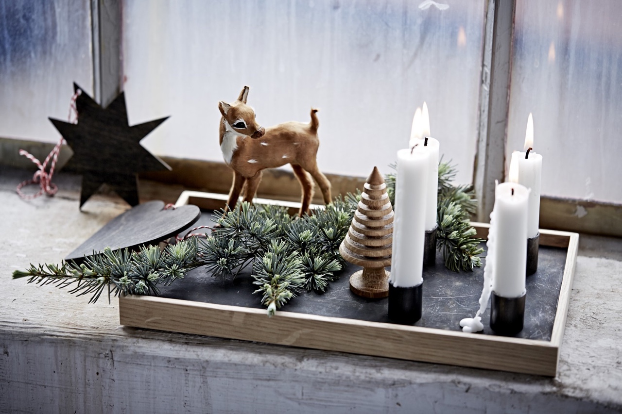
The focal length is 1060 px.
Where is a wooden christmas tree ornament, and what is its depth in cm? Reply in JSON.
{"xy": [370, 240], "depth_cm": 74.9}
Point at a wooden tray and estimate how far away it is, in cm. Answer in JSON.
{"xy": [358, 328], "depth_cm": 73.0}
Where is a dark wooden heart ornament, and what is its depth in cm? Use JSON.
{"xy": [138, 228], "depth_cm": 86.8}
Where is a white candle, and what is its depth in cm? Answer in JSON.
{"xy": [409, 217], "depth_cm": 70.6}
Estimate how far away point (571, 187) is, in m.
0.937
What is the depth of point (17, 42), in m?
1.031
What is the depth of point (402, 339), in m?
0.726
